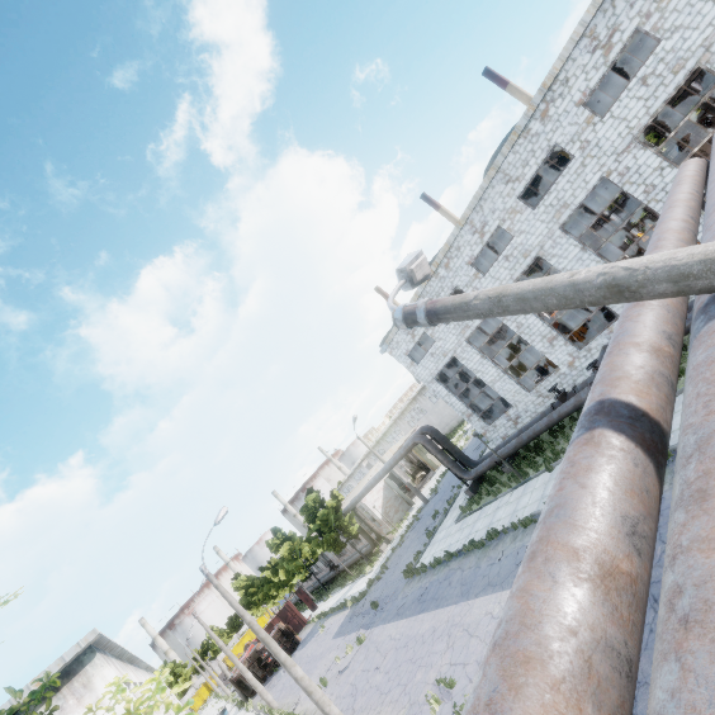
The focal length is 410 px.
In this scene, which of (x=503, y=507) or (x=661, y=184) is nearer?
(x=661, y=184)

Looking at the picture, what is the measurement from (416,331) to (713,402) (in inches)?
1045

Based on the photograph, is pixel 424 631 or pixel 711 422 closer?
pixel 711 422

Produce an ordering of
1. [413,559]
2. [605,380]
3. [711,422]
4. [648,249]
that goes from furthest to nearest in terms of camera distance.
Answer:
[413,559]
[648,249]
[605,380]
[711,422]

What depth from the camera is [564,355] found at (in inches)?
874

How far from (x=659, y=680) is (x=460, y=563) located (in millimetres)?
20712

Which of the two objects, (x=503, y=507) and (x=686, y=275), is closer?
(x=686, y=275)

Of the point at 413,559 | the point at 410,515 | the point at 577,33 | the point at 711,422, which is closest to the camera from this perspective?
the point at 711,422

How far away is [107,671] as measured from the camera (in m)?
16.6

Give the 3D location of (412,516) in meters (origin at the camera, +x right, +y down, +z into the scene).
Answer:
(5.17, 14.44, 37.24)

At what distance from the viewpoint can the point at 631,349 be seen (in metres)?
3.33

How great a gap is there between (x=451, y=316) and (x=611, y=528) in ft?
6.88

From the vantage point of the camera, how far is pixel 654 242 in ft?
17.8

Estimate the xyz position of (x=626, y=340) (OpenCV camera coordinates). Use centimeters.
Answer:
(241, -16, 349)

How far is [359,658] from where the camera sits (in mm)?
22260

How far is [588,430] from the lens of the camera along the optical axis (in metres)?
2.71

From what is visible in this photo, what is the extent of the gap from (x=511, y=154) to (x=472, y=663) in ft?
67.3

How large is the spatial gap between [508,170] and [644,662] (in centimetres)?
1902

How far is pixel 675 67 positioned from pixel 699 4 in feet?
5.85

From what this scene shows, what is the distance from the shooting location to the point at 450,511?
1115 inches

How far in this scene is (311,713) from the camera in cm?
2256

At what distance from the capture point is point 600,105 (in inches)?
1119

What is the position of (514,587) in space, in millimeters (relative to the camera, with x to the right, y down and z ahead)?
(810, 1175, 2076)
